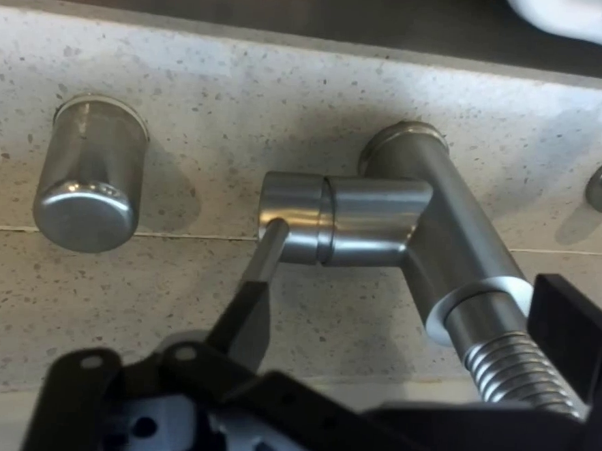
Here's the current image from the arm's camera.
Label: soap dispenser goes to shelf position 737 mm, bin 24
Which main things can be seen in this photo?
Metal faucet, metal cylinder, speckled countertop, black gripper
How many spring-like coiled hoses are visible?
There is one coiled hose.
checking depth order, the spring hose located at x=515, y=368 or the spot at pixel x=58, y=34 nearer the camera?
the spring hose located at x=515, y=368
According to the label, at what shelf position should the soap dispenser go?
737 mm
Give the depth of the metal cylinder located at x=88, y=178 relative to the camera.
around 20.7 centimetres
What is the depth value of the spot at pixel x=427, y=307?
around 21.6 centimetres
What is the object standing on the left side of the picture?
It is a short, shiny metal cylinder with a rounded top.
